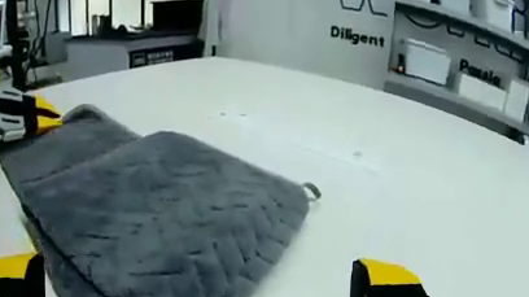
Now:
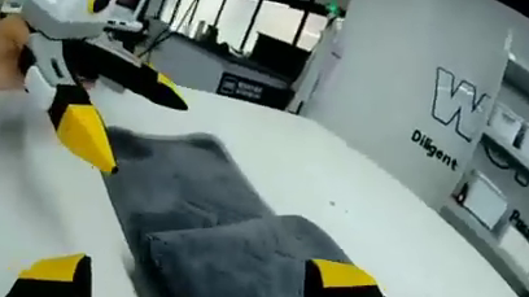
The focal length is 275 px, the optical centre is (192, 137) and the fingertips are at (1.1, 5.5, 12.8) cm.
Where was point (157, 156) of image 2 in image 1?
[41, 140]
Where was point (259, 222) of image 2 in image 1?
[122, 148]
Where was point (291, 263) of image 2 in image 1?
[144, 169]
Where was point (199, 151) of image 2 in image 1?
[76, 122]
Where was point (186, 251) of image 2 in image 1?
[44, 188]
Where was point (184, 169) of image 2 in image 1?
[63, 140]
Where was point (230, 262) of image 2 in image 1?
[79, 184]
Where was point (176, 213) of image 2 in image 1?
[56, 172]
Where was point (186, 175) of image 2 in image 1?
[64, 144]
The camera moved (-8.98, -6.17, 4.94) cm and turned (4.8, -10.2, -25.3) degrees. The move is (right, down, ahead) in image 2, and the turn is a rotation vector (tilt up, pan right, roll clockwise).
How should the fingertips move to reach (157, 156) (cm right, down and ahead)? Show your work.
Same point in image 1: (41, 140)
Lens distortion: too large to triangulate
Depth ≈ 32.2 cm
Right of the camera = (x − centre x) × depth / focal length = (157 − 192) × 32.2 / 275 = -4.1 cm
Down from the camera = (y − centre y) × depth / focal length = (156 − 137) × 32.2 / 275 = 2.2 cm
Offset = (right, down, depth) − fingertips = (-4.1, 2.2, 32.2) − (1.1, 5.5, 12.8) = (-5.2, -3.3, 19.4) cm
Between the fingers? no
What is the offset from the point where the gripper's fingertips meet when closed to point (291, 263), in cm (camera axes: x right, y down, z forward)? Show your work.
Same point in image 1: (144, 169)
Lens distortion: too large to triangulate
Depth ≈ 18.3 cm
Right of the camera ≈ 7.5 cm
Down from the camera ≈ 9.6 cm
Offset = (right, down, depth) − fingertips = (7.5, 9.6, 18.3) − (1.1, 5.5, 12.8) = (6.4, 4.1, 5.5) cm
Between the fingers? no
